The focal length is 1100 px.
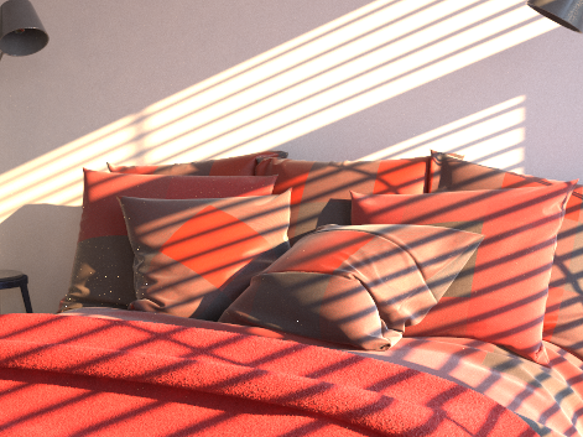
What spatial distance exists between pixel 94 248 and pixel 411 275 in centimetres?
123

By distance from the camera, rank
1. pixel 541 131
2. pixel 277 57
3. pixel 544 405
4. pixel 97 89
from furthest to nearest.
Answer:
pixel 97 89, pixel 277 57, pixel 541 131, pixel 544 405

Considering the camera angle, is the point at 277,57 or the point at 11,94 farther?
the point at 11,94

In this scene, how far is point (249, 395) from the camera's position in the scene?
2264 millimetres

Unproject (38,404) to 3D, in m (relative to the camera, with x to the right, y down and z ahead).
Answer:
(-0.57, 0.42, 2.42)

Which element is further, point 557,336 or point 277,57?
point 277,57

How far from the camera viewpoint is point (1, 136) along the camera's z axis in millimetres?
4861

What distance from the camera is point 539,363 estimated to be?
323 cm

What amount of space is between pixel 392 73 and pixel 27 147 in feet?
5.57

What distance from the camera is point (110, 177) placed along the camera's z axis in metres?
4.04

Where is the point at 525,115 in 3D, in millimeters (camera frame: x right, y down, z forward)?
(826, -364, 3989)

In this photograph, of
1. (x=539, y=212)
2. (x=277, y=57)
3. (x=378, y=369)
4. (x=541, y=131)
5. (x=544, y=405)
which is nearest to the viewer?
(x=378, y=369)

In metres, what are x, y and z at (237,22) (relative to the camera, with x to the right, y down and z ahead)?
(-0.22, -0.78, 4.38)

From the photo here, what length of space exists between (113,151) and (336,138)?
1008mm

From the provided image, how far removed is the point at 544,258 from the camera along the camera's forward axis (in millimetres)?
3365

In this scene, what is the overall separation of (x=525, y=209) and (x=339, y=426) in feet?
4.70

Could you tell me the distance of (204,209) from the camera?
3.75m

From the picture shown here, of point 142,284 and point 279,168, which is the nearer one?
point 142,284

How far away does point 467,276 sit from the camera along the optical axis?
3.32m

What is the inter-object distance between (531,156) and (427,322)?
97cm

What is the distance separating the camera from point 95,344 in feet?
8.95

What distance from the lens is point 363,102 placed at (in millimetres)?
4206

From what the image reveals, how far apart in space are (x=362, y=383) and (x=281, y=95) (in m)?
2.05
